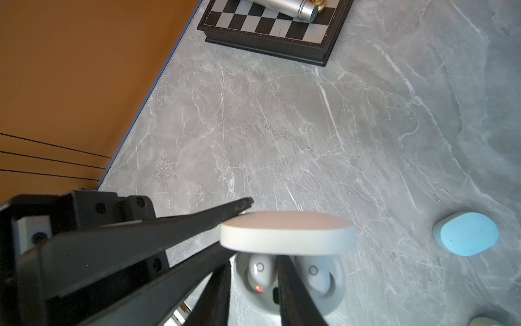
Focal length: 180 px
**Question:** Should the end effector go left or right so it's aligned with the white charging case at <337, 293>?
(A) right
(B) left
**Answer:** A

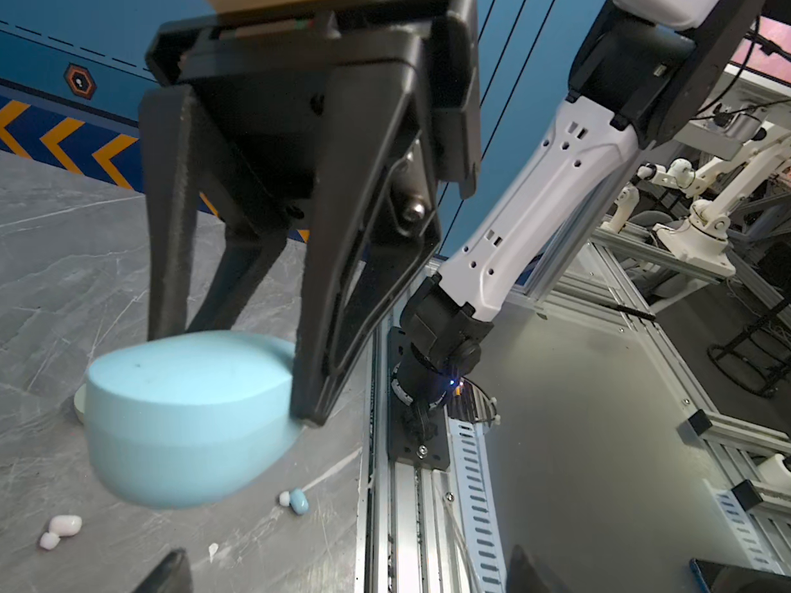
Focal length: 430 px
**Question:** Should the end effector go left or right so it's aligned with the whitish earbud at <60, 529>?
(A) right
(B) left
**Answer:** B

